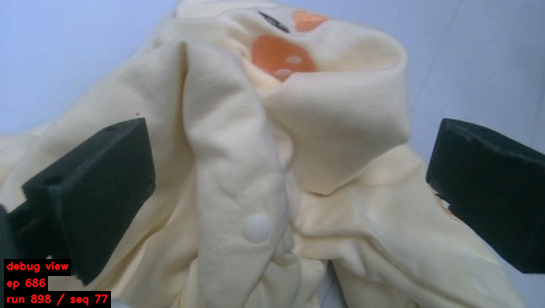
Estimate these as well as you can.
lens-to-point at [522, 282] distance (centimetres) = 16.4
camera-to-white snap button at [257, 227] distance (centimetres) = 9.2
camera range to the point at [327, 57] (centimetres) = 11.6
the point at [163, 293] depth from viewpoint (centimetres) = 11.3
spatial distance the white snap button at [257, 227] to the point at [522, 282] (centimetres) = 17.7
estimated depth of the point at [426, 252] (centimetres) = 11.6
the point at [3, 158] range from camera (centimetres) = 10.1
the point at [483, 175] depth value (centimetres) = 6.9
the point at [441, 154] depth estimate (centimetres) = 8.0
